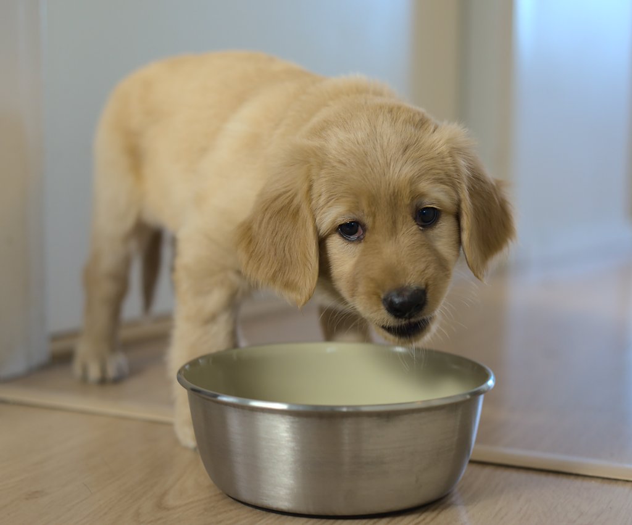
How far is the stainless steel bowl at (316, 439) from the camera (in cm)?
57.3
